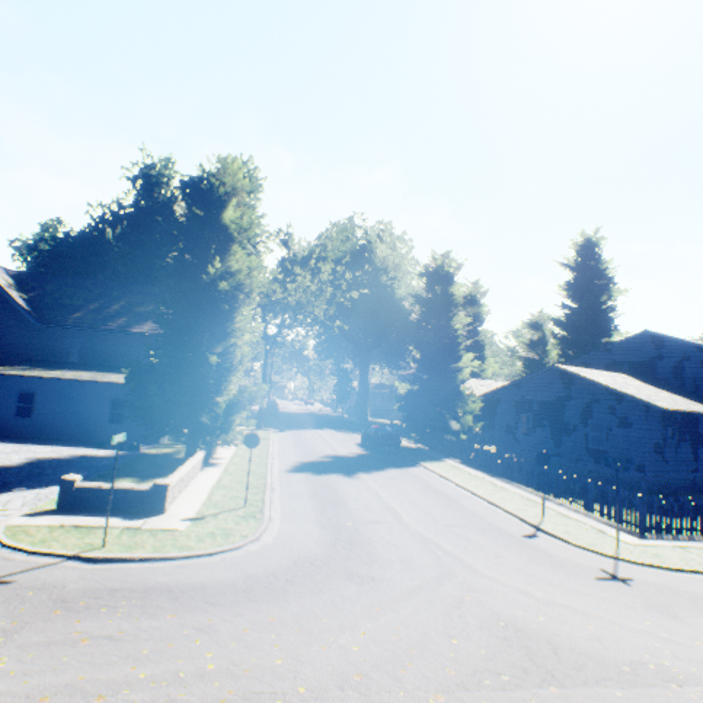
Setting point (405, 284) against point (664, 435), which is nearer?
point (664, 435)

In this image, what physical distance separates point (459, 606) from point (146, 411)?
17486 millimetres

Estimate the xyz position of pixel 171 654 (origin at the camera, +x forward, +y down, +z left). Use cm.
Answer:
(699, 435, 261)

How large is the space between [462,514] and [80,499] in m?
12.2

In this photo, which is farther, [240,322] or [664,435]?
[664,435]

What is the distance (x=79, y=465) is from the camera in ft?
65.8

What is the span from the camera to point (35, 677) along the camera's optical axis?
6247 millimetres

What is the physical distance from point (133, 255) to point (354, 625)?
38842 mm

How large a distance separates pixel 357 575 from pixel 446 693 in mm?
4006

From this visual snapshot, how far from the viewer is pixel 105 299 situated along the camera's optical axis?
35.3 meters

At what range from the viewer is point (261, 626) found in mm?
7978

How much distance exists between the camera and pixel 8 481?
16.3m

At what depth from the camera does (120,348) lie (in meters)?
32.6

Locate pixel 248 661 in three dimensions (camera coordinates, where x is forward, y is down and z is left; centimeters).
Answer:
(697, 444, 149)

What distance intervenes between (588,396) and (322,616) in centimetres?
2389

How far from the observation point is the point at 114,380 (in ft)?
91.3

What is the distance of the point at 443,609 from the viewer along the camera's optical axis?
30.2 ft

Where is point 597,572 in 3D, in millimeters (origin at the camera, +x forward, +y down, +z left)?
(11941, 5454, -6105)

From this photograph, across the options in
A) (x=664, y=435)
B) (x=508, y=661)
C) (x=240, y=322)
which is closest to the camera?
(x=508, y=661)

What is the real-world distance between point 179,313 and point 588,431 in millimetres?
23500

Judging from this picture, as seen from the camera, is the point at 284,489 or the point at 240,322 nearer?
the point at 284,489

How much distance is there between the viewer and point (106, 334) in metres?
32.5

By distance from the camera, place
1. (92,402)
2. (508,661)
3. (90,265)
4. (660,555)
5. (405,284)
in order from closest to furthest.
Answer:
(508,661), (660,555), (92,402), (90,265), (405,284)
